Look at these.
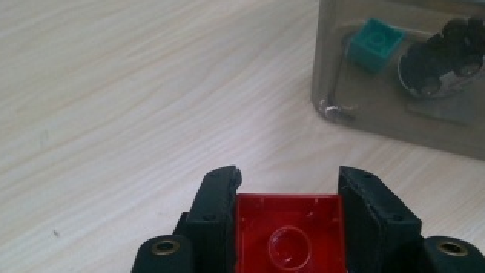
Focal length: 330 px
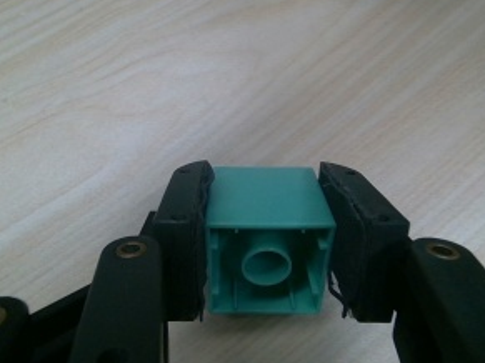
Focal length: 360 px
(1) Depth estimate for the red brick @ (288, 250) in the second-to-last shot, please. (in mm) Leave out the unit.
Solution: 95
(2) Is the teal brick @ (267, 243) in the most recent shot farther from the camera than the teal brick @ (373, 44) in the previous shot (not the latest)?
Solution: No
